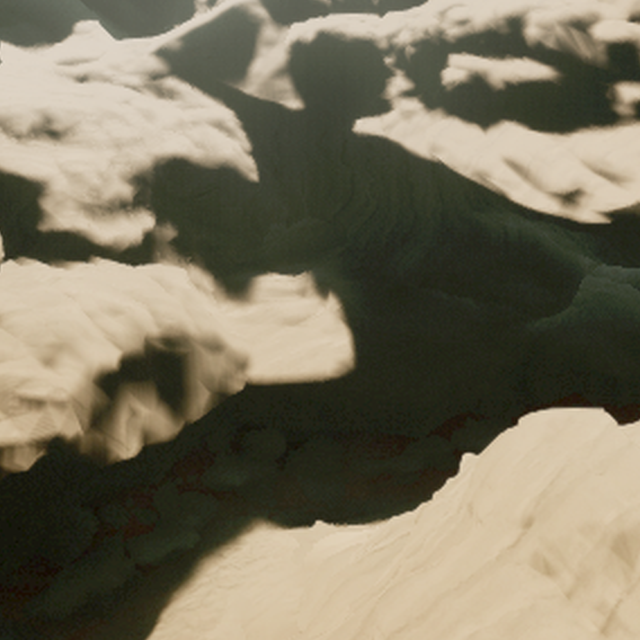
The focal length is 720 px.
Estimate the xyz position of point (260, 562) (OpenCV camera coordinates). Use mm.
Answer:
(-1920, 7326, 24797)

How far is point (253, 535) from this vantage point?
26.1 m

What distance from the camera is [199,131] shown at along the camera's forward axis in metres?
36.3

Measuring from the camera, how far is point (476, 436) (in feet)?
116

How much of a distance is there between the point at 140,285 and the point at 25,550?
9.60 m

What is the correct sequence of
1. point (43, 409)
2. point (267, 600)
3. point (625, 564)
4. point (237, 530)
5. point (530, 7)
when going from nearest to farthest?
point (625, 564), point (43, 409), point (267, 600), point (237, 530), point (530, 7)

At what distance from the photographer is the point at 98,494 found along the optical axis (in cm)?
2468

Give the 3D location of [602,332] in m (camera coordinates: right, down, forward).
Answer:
(15.66, 0.33, 41.22)

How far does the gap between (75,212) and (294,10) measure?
2266 centimetres

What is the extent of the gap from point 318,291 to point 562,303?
11433mm

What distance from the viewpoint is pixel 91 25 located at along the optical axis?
42.4m

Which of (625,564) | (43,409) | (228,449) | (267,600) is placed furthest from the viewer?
(228,449)

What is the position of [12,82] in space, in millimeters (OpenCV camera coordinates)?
(-15057, -11641, 33372)

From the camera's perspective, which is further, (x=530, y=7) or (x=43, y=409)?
(x=530, y=7)

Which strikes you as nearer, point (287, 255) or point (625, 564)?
point (625, 564)

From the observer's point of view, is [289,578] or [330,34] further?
[330,34]

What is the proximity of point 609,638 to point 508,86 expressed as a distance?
22.8 meters

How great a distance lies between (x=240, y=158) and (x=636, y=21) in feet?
65.1

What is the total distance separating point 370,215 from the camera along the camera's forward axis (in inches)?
1461

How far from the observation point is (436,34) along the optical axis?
34.4 metres

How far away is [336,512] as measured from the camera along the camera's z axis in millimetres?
28899

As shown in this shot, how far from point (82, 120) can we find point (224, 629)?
22.6 metres

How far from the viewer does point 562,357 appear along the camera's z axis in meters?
38.8
